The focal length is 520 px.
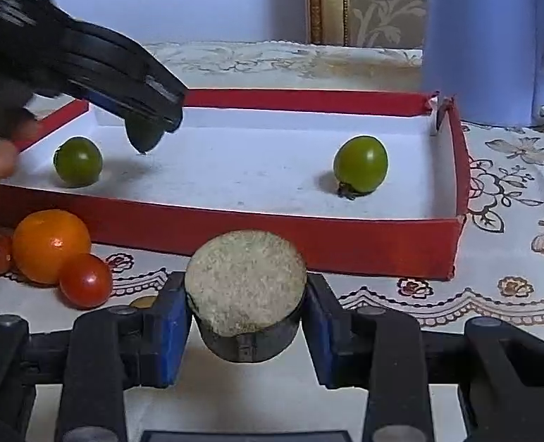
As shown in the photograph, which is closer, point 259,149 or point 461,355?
point 461,355

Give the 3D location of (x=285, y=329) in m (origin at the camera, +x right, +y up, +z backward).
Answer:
(0.003, -0.027, -0.127)

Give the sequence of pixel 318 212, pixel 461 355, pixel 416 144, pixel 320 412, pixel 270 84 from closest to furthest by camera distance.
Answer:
pixel 461 355, pixel 320 412, pixel 318 212, pixel 416 144, pixel 270 84

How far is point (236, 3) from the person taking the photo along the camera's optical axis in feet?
3.34

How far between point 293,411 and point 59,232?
5.91 inches

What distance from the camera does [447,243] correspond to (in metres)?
0.24

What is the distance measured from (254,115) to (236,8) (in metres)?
0.69

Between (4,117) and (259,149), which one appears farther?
(259,149)

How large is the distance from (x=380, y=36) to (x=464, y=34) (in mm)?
570

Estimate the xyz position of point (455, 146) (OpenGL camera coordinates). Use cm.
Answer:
(12.3, 4.8, -33.5)

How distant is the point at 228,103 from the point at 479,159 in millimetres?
210

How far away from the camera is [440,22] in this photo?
1.448ft

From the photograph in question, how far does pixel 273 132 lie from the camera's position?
426 millimetres

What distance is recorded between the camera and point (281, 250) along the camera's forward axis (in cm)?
13.6

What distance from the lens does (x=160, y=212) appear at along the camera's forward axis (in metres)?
0.27

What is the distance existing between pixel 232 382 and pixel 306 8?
2.877 feet

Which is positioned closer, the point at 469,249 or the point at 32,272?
the point at 32,272

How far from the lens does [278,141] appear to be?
0.41 meters

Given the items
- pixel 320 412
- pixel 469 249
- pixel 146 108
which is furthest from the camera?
pixel 469 249

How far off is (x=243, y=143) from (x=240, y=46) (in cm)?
37.1

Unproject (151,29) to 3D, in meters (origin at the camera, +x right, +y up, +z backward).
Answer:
(-0.255, 0.403, -1.044)

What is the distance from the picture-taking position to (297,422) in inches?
7.45

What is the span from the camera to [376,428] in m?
0.06
